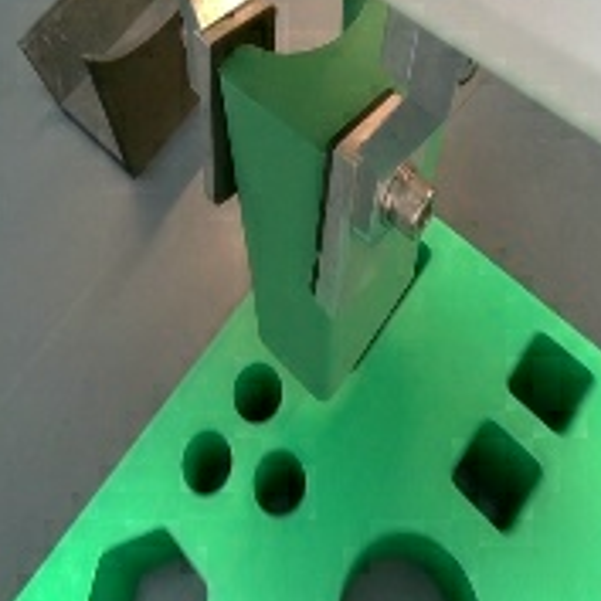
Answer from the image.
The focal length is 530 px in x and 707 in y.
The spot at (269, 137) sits 0.131m from the camera.
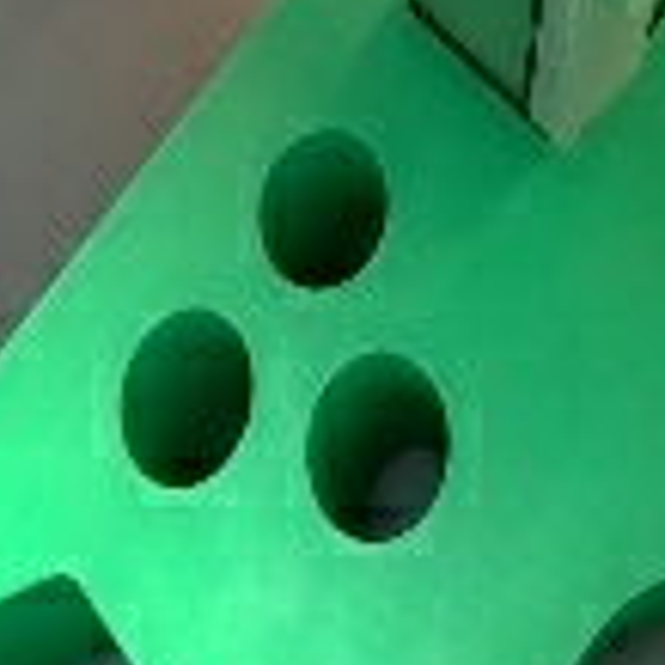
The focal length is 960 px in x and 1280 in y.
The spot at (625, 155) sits 0.146m from the camera.
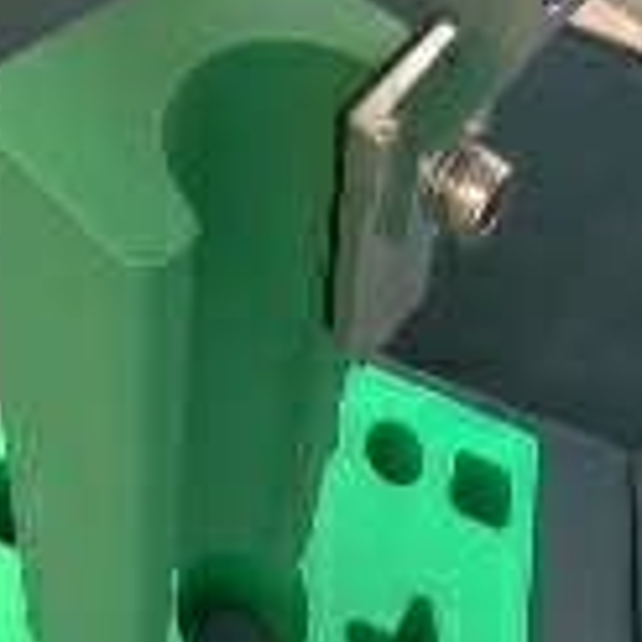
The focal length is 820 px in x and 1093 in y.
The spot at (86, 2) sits 0.400m from the camera.
